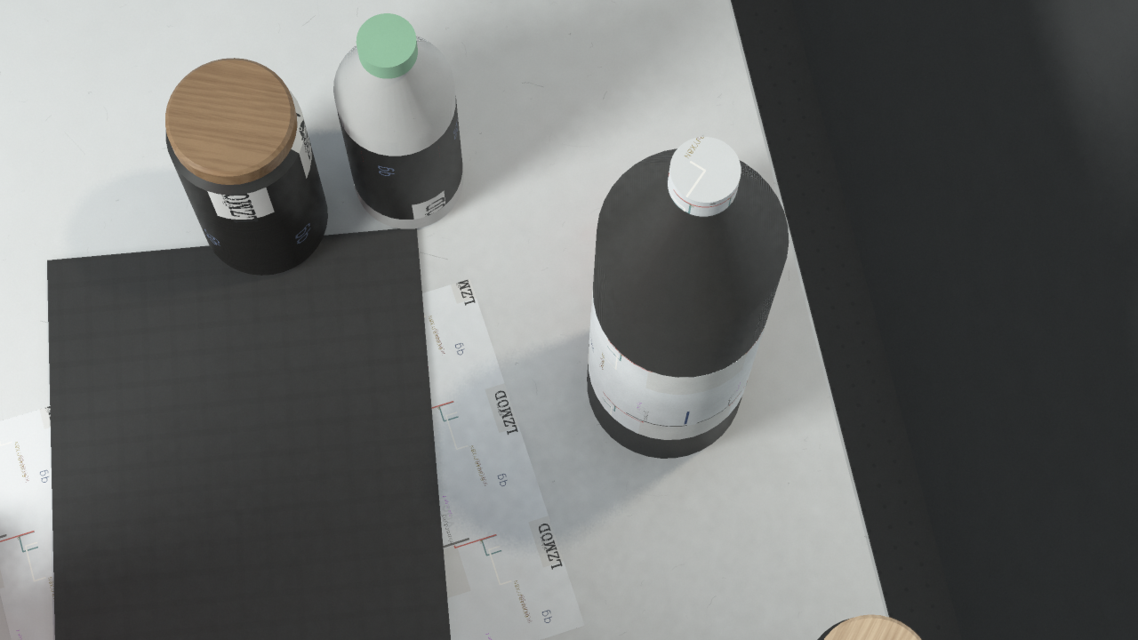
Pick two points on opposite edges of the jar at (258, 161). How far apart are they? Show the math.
Physical size ~ 6.9 cm
Edge pixels: (186, 192), (309, 140)
Size in the image = sqrt((309 - 186)**2 + (192 - 140)**2) = 134 px
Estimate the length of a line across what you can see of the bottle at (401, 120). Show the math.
Physical size ~ 6.2 cm
Edge pixels: (341, 129), (457, 112)
Size in the image = sqrt((457 - 341)**2 + (129 - 112)**2) = 117 px
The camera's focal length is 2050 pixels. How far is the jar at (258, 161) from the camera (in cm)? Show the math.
Distance from the camera = focal length * physical size / size in the image = 2050 * 6.9 / 134 = 105.6 cm
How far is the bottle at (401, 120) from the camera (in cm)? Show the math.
Distance from the camera = focal length * physical size / size in the image = 2050 * 6.2 / 117 = 108.6 cm
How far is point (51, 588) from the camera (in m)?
1.11
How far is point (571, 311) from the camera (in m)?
1.17
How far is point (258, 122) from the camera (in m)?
1.04
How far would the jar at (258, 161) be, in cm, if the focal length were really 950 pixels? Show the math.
Distance from the camera = focal length * physical size / size in the image = 950 * 6.9 / 134 = 48.9 cm
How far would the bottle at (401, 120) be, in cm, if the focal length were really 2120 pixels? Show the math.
Distance from the camera = focal length * physical size / size in the image = 2120 * 6.2 / 117 = 112.3 cm
